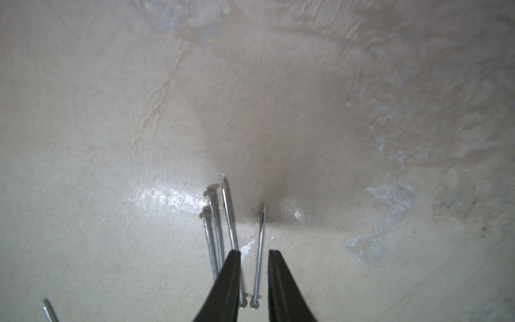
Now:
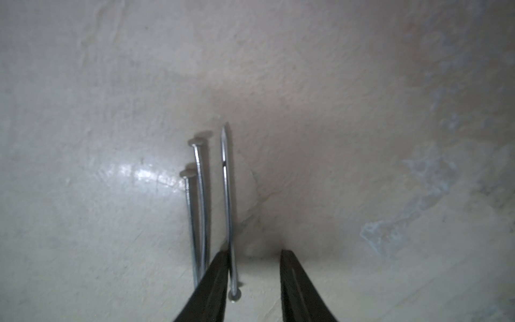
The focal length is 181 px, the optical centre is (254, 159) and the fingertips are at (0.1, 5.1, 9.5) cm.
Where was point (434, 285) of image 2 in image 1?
[421, 288]
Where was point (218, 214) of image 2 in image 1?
[228, 240]
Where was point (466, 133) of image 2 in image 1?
[414, 163]
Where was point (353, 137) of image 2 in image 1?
[322, 176]
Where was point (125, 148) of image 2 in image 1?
[162, 201]
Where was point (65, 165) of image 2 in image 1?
[125, 216]
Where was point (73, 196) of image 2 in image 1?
[130, 235]
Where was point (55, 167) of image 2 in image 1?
[119, 217]
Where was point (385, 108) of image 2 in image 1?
[343, 153]
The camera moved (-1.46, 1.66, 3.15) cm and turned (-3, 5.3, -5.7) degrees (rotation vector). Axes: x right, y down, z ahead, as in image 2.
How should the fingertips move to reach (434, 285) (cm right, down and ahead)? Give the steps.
In image 1: (421, 288)
Lens distortion: small
Corrected for the turn = (421, 288) rotated by (3, -5.3, 5.7) degrees = (376, 279)
Disparity in x = 376 - 434 = -58 px
Pixels from centre = 376 - 254 = 122 px
Depth = (focal length * move right - pixels from centre * move ahead) / disparity = (181 * (-1.46) - 122 * 3.15) / (-58) = (-264.26 - 384.3) / (-58) = -648.56 / (-58) = 11.2 cm
Right of the camera ≈ 11.2 cm
Down from the camera ≈ 7.3 cm
Offset = (right, down, depth) - fingertips = (11.2, 7.3, 11.2) - (0.1, 5.1, 9.5) = (11.1, 2.2, 1.7) cm
Is that point where the fingertips would close? no
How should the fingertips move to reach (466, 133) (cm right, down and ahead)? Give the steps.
In image 1: (414, 163)
Lens distortion: small
Corrected for the turn = (414, 163) rotated by (3, -5.3, 5.7) degrees = (385, 168)
Disparity in x = 385 - 466 = -81 px
Pixels from centre = 385 - 254 = 131 px
Depth = (focal length * move right - pixels from centre * move ahead) / disparity = (181 * (-1.46) - 131 * 3.15) / (-81) = (-264.26 - 412.65) / (-81) = -676.91 / (-81) = 8.4 cm
Right of the camera = (x - centre x) * depth / focal length = (466 - 254) * 8.4 / 181 = 9.8 cm
Down from the camera = (y - centre y) * depth / focal length = (133 - 159) * 8.4 / 181 = -1.2 cm
Offset = (right, down, depth) - fingertips = (9.8, -1.2, 8.4) - (0.1, 5.1, 9.5) = (9.7, -6.3, -1.1) cm
Is that point where the fingertips would close? no
